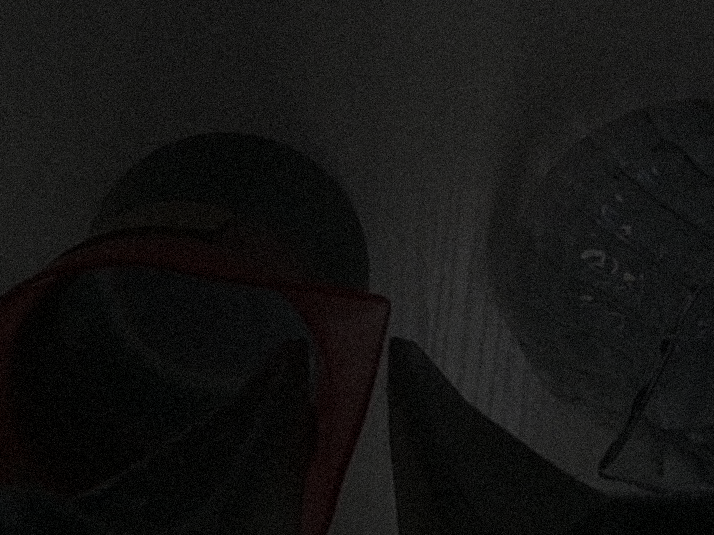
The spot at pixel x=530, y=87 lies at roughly 25.1 cm from the camera.
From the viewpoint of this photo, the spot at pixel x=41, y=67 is 24.3 cm away.
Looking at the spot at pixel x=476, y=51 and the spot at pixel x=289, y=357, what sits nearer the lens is the spot at pixel x=289, y=357.
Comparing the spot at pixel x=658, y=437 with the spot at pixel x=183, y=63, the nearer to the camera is the spot at pixel x=658, y=437.
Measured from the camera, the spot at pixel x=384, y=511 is 28.5 cm away.
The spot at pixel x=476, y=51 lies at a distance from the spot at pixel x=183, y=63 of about 9.2 cm.
